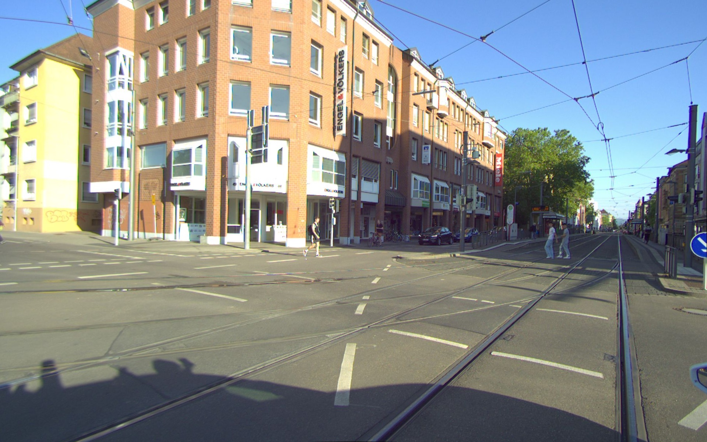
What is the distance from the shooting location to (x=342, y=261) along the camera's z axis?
13.0 m

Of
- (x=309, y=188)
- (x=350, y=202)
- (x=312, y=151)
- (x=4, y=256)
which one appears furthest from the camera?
(x=350, y=202)

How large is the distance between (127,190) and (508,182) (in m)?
64.0

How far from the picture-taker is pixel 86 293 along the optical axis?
22.3 feet

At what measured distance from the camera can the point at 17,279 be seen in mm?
8153

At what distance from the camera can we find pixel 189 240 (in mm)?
22134

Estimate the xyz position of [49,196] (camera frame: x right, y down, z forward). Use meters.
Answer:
(-27.07, -2.34, 32.04)

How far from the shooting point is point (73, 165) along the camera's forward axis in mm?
33461

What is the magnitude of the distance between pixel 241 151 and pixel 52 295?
16.3 metres

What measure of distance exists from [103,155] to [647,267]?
109 ft

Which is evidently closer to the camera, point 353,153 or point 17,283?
point 17,283

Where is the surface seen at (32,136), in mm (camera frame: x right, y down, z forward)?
(-28954, -7494, 32410)

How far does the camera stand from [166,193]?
24.4m

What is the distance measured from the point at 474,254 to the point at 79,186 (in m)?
36.0

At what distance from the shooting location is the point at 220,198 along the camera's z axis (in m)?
22.1

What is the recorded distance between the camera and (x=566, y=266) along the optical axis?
13.1 meters

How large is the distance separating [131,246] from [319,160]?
1177cm

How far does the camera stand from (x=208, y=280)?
8.59 m

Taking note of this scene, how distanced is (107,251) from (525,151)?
66107 mm

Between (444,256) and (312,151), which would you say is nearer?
(444,256)

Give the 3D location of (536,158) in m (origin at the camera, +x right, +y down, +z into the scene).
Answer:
(33.13, -11.45, 66.67)

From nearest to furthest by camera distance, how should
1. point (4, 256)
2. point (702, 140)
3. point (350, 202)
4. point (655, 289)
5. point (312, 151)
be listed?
1. point (655, 289)
2. point (4, 256)
3. point (312, 151)
4. point (350, 202)
5. point (702, 140)

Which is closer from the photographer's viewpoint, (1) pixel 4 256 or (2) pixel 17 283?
(2) pixel 17 283
